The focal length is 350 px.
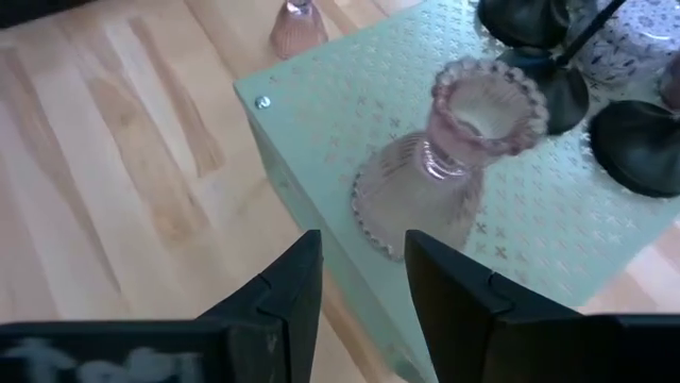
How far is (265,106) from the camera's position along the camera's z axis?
0.690ft

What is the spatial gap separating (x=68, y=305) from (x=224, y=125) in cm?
20.9

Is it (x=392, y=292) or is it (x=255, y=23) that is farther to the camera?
(x=255, y=23)

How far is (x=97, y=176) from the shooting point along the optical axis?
1.075 feet

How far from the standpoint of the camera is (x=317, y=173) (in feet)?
0.648

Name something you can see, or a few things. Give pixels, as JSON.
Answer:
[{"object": "pink glass holder", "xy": [446, 160]}]

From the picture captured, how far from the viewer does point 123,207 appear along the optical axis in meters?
0.318

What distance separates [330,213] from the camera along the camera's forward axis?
189 mm

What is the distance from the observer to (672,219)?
0.204 meters

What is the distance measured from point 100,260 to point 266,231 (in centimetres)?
14.4

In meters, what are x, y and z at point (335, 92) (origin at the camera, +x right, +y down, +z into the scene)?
(-0.001, -0.063, 0.220)

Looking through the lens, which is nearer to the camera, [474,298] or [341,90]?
[474,298]

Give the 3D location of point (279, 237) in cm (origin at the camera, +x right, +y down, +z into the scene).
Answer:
(-5.3, 4.4, 31.8)

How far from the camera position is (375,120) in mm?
215

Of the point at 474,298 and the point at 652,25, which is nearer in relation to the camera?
the point at 474,298

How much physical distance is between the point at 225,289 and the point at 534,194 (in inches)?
9.73

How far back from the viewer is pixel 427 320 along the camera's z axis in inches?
3.45

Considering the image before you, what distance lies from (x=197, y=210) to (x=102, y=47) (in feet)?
0.775
